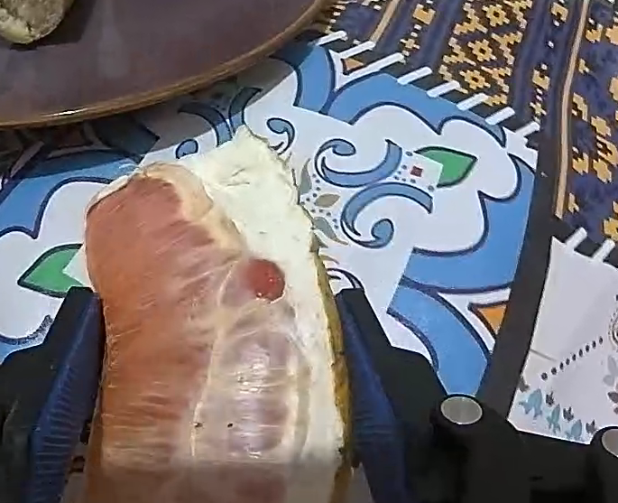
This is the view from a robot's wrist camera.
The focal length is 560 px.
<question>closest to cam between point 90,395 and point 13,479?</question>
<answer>Point 13,479.</answer>
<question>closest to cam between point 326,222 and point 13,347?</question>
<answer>Point 13,347.</answer>
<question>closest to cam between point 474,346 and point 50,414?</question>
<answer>Point 50,414.</answer>
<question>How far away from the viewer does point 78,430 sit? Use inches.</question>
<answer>3.4 inches.</answer>
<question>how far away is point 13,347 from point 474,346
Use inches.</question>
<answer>4.2 inches.</answer>
